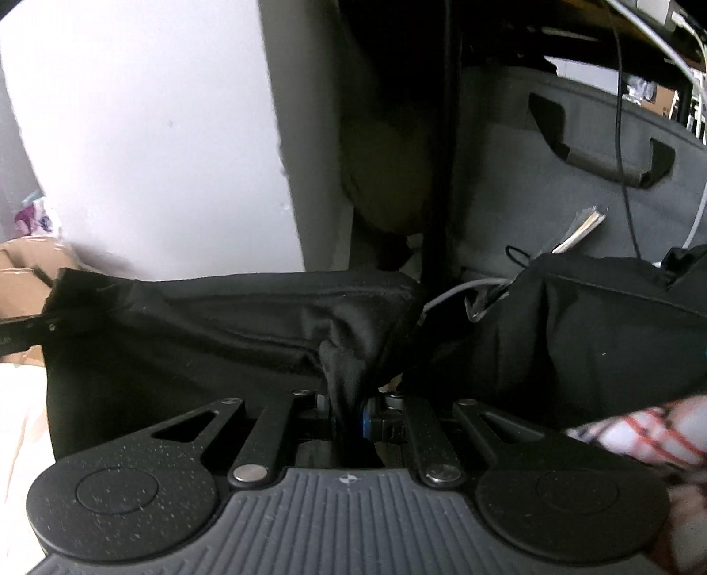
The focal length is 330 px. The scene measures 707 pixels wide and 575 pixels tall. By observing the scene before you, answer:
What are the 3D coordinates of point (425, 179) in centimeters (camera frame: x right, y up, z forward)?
(10.0, 16.0, 41.7)

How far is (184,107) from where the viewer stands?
0.145 meters

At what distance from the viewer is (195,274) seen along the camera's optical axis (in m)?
0.230

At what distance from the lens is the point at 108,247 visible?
214mm

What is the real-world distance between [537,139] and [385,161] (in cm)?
22.3

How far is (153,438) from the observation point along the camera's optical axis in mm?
61

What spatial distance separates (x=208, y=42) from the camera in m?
0.120

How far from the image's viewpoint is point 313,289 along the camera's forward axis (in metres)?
0.155

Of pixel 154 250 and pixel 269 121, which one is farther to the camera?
pixel 154 250

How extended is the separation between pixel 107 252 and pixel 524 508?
0.981 feet

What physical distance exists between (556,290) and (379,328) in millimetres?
135

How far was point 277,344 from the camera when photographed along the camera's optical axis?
0.158 metres

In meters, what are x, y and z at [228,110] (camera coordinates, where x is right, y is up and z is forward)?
(-0.066, 0.102, 0.149)

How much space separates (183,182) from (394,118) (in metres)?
0.332

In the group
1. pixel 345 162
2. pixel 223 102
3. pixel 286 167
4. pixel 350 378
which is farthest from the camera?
pixel 345 162

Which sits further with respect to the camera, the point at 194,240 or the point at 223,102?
the point at 194,240

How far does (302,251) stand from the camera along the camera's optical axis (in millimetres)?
221
